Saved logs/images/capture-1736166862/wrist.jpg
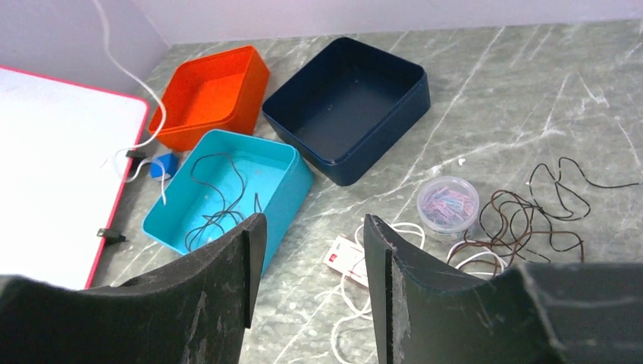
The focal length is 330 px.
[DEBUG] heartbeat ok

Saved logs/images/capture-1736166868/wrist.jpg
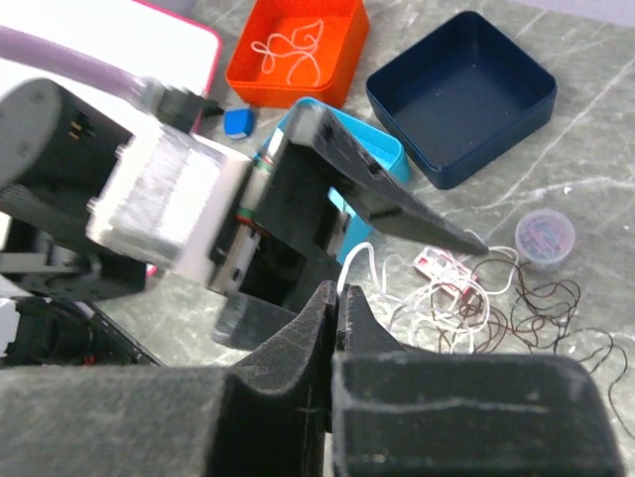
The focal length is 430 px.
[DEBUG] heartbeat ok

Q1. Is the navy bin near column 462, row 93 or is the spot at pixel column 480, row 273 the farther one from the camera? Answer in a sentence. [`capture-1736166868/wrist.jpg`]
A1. The more distant is the navy bin near column 462, row 93.

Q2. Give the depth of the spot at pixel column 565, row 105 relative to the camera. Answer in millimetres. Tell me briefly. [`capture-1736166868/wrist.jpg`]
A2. 526 mm from the camera.

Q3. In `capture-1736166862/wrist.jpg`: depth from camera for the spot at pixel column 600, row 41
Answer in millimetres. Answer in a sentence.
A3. The spot at pixel column 600, row 41 sits about 426 mm away.

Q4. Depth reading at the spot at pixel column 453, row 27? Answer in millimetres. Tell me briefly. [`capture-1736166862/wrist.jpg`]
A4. 531 mm from the camera.

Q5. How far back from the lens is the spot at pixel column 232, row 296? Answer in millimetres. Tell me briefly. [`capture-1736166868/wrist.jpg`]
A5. Roughly 177 mm from the viewpoint.

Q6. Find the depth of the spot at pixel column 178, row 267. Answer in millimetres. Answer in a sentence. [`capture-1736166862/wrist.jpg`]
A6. It's 87 mm away.

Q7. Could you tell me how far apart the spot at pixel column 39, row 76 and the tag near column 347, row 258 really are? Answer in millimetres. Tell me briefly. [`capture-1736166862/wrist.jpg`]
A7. Estimated: 649 mm.

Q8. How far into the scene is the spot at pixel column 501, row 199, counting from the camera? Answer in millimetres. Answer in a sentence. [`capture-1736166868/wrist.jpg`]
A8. Its depth is about 517 mm.

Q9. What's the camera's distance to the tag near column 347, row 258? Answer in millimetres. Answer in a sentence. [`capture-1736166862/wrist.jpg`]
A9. The tag near column 347, row 258 sits about 372 mm away.

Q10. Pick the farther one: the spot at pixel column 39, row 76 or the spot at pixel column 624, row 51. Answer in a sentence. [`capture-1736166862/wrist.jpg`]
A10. The spot at pixel column 39, row 76 lies farther out.

